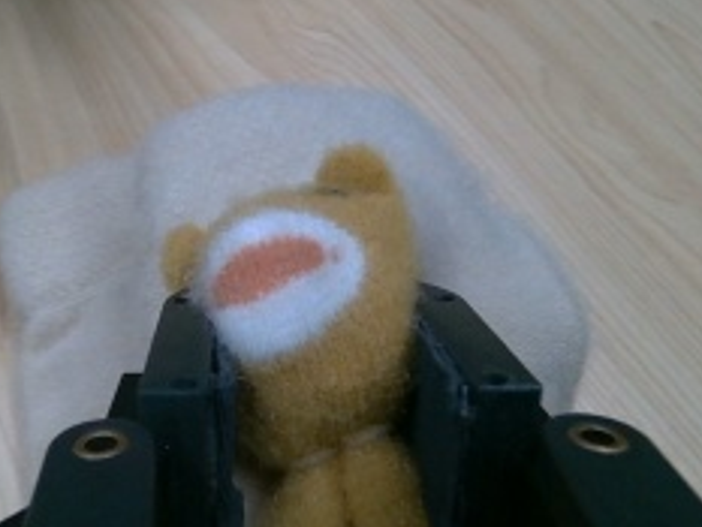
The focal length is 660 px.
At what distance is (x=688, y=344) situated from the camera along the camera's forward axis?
0.221 m

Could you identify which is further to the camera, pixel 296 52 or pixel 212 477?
pixel 296 52

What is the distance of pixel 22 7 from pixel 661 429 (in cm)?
29.0

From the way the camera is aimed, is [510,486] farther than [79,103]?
No

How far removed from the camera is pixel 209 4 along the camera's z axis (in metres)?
0.285

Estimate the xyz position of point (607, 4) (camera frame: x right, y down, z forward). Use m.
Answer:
(0.110, -0.114, 0.312)

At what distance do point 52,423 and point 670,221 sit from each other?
216 millimetres

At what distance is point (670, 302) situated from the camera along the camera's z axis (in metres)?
0.229

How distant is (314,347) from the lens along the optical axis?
8.0 cm

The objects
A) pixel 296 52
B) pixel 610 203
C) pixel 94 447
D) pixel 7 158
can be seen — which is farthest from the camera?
pixel 296 52

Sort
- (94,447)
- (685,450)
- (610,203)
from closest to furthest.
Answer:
(94,447)
(685,450)
(610,203)

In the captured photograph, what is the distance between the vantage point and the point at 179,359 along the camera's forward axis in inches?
2.96

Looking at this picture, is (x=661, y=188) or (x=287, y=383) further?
(x=661, y=188)

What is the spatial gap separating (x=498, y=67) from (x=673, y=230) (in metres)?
0.093

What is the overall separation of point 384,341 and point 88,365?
12.2cm

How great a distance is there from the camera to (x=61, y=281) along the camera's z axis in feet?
0.618

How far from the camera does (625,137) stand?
0.879 ft

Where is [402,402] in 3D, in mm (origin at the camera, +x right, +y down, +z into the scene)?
(6, 18, 86)

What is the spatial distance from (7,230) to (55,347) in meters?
0.048

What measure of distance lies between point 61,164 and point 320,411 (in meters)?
0.186

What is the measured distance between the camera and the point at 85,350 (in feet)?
0.581

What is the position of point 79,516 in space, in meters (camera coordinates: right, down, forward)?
(-0.024, 0.022, 0.054)

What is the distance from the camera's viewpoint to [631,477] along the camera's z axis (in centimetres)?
6.6
